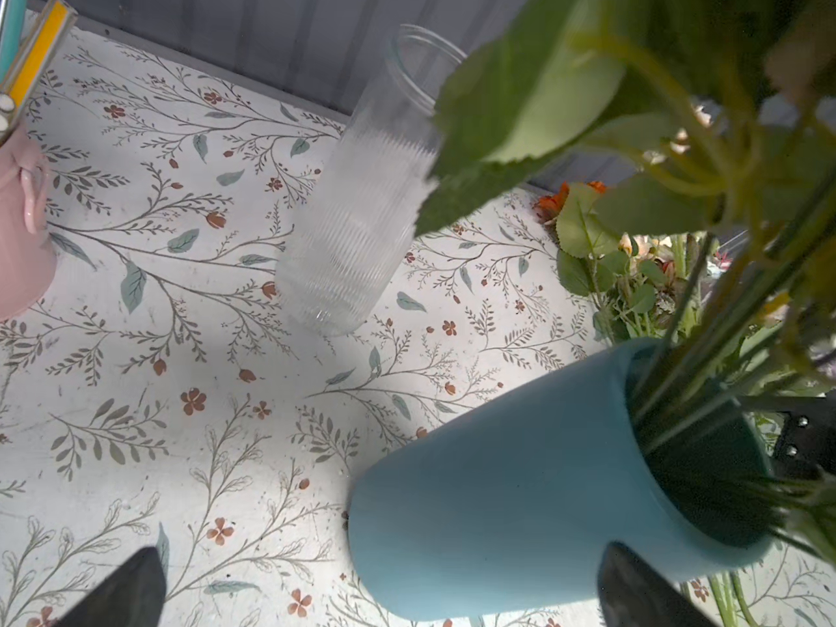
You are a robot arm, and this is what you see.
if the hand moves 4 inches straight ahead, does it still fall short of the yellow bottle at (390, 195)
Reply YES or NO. not in this picture
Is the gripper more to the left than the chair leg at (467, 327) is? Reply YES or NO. no chair leg visible
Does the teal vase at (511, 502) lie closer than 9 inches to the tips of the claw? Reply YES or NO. YES
